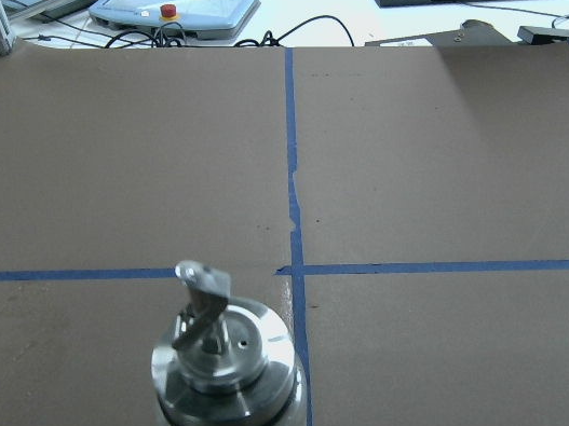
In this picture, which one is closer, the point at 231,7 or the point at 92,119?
the point at 92,119

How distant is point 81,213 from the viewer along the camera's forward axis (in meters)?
0.468

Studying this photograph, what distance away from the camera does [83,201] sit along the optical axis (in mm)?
480

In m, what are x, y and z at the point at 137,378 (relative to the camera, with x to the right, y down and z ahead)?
(-0.103, 0.116, 0.349)

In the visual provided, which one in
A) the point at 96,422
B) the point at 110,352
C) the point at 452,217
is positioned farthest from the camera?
the point at 452,217

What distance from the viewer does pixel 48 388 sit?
34.3 cm

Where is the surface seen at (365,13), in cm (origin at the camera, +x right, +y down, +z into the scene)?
(16.5, -40.8, 102.7)

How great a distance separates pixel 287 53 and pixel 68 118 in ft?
0.980

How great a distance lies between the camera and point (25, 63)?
0.668 metres

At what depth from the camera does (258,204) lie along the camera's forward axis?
477 mm

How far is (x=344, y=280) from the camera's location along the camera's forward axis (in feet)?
1.347

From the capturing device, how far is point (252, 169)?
0.514 m

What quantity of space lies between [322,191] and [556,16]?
2.757 ft

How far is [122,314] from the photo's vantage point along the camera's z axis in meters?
0.387

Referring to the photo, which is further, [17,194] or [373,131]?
[373,131]

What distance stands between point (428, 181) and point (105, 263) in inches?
12.39

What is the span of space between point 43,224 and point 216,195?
0.158 m

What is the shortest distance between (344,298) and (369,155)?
190 mm

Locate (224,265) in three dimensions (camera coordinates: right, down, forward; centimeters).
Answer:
(-5.1, 4.5, 42.3)

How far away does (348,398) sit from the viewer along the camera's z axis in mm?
338

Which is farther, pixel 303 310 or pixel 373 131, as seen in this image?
pixel 373 131

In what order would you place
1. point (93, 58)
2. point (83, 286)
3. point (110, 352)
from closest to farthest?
point (110, 352) < point (83, 286) < point (93, 58)

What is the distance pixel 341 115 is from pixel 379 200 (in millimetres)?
147
